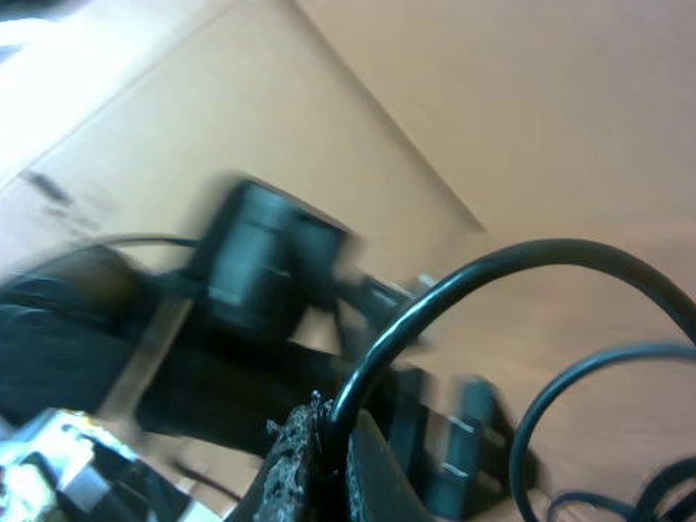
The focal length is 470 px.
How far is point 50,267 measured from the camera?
197mm

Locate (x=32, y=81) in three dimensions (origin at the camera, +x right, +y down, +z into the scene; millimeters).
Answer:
(-528, -300, 774)

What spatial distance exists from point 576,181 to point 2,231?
894 mm

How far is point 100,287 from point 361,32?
694 millimetres

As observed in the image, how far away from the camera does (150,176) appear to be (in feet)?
2.737

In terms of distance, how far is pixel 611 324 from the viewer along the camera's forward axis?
1.791ft

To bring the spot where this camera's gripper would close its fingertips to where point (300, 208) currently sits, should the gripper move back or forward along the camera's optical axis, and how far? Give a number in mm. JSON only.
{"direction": "forward", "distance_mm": 114}

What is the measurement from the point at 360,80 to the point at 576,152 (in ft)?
1.618

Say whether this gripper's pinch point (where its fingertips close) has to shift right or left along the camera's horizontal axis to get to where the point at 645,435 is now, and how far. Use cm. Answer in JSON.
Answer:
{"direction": "right", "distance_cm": 26.9}

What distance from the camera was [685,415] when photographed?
0.409 m

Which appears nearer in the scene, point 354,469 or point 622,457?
point 354,469

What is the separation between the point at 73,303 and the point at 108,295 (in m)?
0.015

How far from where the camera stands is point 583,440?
0.465 metres

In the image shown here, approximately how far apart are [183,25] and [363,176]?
0.439 m

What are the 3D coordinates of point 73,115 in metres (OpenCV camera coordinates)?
(-0.469, -0.249, 0.793)

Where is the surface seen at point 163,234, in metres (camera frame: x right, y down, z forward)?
(-0.332, -0.048, 0.842)

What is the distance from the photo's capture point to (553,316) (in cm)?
63.2

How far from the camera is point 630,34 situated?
17.98 inches

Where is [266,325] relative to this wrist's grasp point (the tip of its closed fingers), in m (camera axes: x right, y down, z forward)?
(-0.035, -0.006, 0.114)

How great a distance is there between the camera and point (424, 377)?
9.65 inches

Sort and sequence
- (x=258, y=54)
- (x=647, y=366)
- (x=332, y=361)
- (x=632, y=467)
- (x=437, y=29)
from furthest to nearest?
(x=258, y=54) → (x=437, y=29) → (x=647, y=366) → (x=632, y=467) → (x=332, y=361)

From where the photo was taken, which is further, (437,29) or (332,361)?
(437,29)

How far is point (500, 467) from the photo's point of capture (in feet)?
0.751

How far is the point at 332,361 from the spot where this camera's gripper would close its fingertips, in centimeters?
15.3

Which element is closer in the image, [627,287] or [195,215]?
[627,287]

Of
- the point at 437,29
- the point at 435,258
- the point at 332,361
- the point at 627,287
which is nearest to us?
the point at 332,361

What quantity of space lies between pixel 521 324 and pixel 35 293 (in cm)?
61.4
